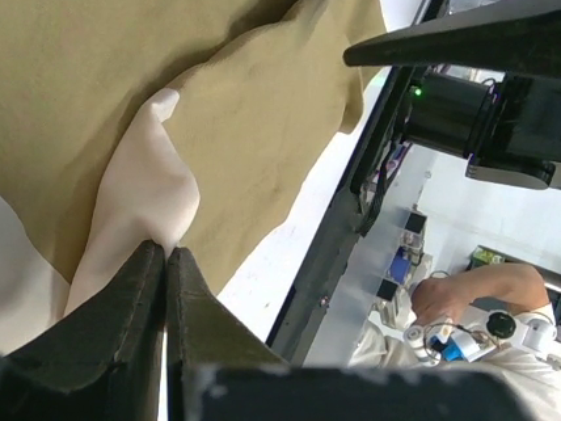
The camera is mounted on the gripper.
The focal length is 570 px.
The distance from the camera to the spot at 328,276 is 50.0 cm.
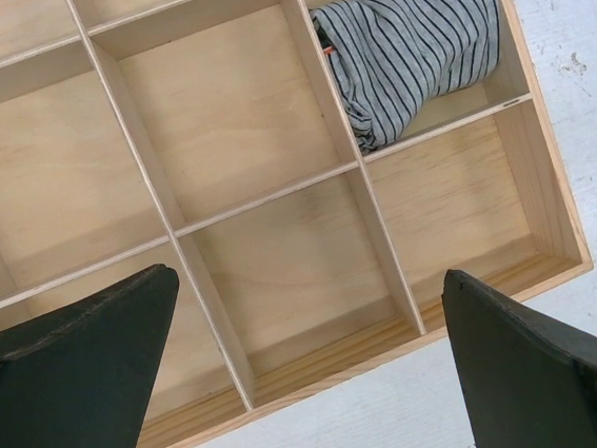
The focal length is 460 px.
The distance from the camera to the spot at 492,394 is 10.2 cm.
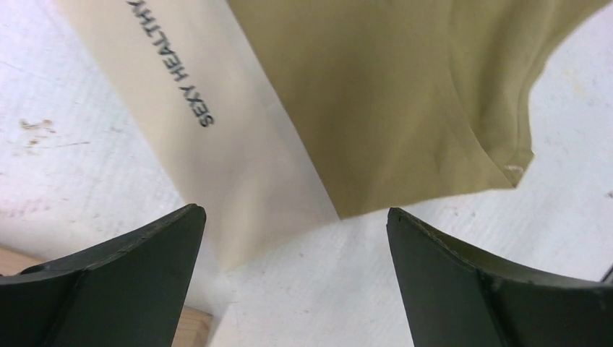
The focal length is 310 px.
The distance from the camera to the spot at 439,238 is 10.0 cm.
